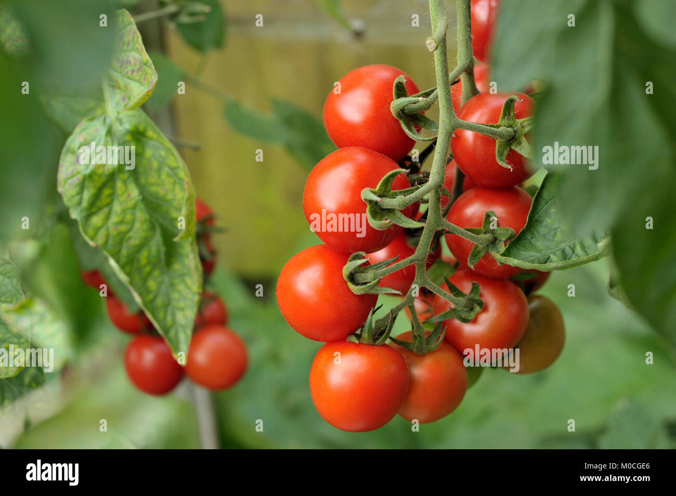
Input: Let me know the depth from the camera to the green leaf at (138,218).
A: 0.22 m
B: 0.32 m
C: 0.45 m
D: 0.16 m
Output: B: 0.32 m
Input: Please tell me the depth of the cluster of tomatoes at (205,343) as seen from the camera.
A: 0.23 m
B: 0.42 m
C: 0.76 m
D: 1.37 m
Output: B: 0.42 m
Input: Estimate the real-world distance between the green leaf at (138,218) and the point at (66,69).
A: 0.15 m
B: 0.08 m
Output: A: 0.15 m
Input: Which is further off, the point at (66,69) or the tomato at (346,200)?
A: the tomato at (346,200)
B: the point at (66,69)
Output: A: the tomato at (346,200)
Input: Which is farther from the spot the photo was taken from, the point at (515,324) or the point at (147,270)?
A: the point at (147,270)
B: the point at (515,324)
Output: A: the point at (147,270)
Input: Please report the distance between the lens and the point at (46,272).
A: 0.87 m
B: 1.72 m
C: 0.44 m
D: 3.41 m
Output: C: 0.44 m
